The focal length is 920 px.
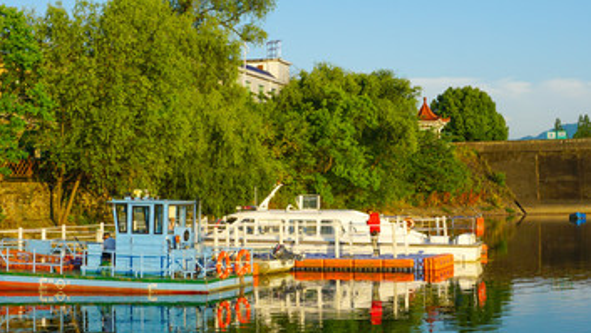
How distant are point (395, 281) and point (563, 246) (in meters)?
19.7

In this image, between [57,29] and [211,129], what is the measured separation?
10.6m

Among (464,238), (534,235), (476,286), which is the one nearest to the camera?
(476,286)

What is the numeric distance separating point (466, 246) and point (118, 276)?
63.7ft

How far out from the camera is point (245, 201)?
55.2 metres

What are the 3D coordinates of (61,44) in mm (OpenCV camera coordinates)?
(-13418, -7008, 52996)

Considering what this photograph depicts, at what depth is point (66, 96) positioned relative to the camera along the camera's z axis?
50.4m

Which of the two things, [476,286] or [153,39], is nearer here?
[476,286]

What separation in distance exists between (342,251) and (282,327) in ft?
63.7

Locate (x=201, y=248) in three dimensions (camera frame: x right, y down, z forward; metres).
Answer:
(-4.07, 3.56, 40.50)

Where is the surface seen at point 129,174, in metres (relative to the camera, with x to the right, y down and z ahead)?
(-9.05, 0.45, 50.76)

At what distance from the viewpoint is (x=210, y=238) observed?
49816 mm

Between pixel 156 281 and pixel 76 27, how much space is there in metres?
22.9

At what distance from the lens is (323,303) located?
34.2 metres

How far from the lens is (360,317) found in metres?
30.9

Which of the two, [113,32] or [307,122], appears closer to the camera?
[113,32]

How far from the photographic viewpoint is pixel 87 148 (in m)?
49.8

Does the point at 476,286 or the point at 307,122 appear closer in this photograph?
the point at 476,286

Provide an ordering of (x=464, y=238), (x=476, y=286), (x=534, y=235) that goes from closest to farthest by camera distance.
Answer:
(x=476, y=286), (x=464, y=238), (x=534, y=235)

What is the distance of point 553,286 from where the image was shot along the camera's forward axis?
123 feet

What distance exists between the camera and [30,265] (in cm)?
3746

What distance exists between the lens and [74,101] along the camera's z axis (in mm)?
50164

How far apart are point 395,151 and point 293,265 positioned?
35204mm
